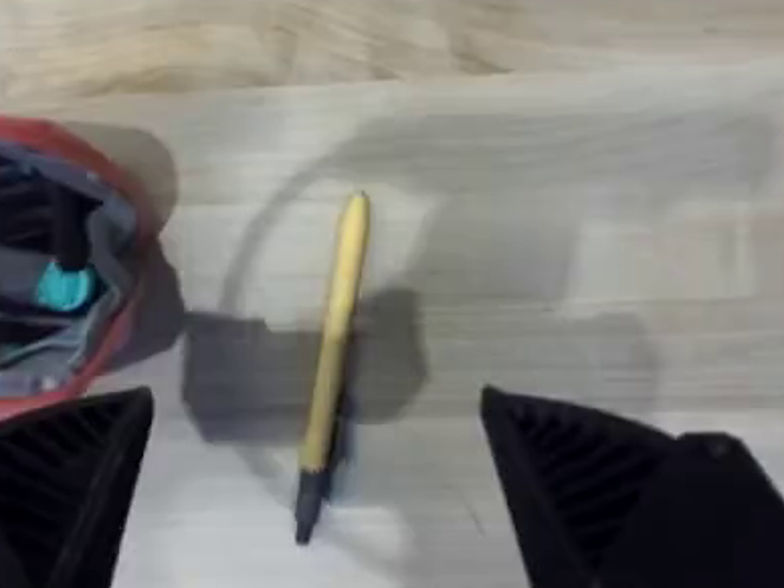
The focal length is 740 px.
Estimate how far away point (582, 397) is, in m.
0.303
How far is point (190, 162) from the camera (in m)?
0.303
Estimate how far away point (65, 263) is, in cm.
27.2
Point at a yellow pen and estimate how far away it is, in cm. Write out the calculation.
Position in the image: (330, 366)
Endpoints: (302, 543), (358, 192)
Apparent size = sqrt((358 - 302)^2 + (543 - 192)^2) = 355 px
Actual size: about 14.9 cm
Depth = focal length * actual size / apparent size = 740 * 14.9 / 355 = 31.1 cm
